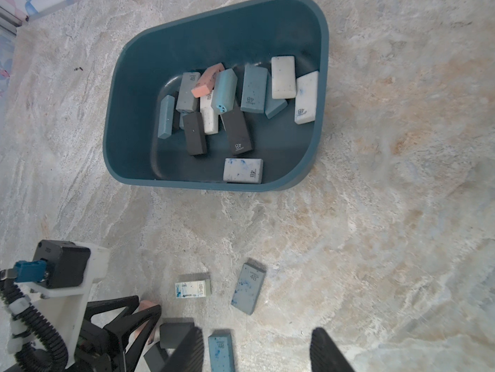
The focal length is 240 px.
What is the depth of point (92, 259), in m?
0.204
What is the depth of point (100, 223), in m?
0.354
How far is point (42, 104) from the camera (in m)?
0.444
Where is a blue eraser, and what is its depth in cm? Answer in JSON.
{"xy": [223, 369], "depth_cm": 25.0}
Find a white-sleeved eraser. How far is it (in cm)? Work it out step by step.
Location: (284, 90)
Edges: (282, 56), (284, 98)
Size in pixels = √((284 − 282)² + (98 − 56)²) = 42 px
Actual size ≈ 4.5 cm
Depth = focal length × actual size ÷ size in pixels = 240 × 4.5 ÷ 42 = 25.7 cm
